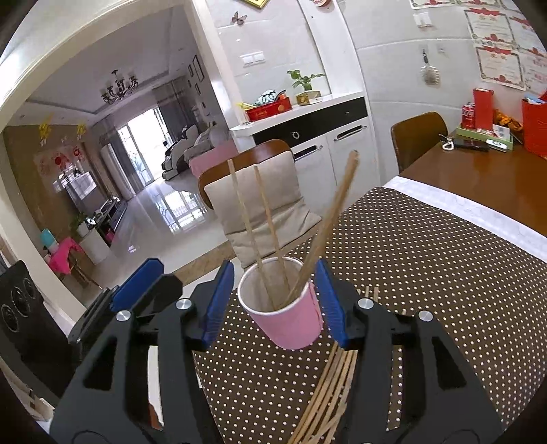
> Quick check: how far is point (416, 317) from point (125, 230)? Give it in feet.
Roughly 13.1 ft
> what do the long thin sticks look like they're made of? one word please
wood
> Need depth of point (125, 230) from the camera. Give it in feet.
Roughly 9.9 ft
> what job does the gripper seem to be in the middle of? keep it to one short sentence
it seems to be putting wooden sticks into a cup.
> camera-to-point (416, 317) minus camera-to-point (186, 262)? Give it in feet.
Roughly -5.7 ft
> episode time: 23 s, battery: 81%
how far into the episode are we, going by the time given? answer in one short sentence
it's 23 s into the episode.
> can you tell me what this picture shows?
a black gripper is over a dotted tabletop with a pink and white cup holding some sticks, more sticks lying nearby, and a home interior in the background.
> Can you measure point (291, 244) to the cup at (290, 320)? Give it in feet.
Roughly 2.3 ft
